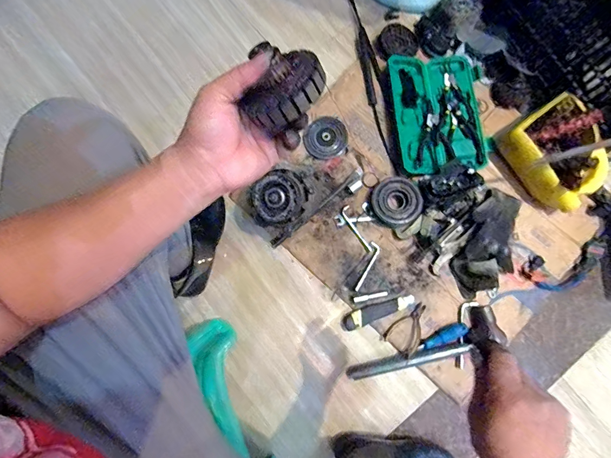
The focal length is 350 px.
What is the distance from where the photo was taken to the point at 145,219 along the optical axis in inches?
12.06

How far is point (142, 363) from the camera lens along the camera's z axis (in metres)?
0.39

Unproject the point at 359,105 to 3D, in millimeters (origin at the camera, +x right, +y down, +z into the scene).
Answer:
(132, -302, 857)

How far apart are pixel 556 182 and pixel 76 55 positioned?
125.0cm

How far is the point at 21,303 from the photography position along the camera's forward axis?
0.30 m

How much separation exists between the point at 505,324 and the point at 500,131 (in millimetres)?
451

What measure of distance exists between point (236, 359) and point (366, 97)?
0.69m

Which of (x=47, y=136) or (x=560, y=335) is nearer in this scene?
(x=47, y=136)

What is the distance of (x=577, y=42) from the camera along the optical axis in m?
0.76

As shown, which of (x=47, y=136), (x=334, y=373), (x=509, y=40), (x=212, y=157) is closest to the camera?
(x=212, y=157)

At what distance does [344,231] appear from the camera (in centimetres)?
81.3

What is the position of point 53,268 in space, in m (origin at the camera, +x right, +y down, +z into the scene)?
(-0.211, 0.033, 0.293)

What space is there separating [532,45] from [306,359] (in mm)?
900

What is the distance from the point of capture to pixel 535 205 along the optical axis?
33.14 inches

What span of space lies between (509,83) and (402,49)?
0.27 m

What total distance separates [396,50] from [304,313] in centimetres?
67.9

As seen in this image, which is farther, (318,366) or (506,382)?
(318,366)

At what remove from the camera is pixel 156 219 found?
311 millimetres

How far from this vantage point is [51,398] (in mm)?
360

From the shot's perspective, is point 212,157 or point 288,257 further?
point 288,257

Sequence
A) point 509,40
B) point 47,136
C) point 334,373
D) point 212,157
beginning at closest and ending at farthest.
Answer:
point 212,157 < point 47,136 < point 334,373 < point 509,40

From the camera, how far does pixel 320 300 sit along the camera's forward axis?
792 mm

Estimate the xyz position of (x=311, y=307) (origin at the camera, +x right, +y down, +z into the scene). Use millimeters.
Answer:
(13, 177, 794)
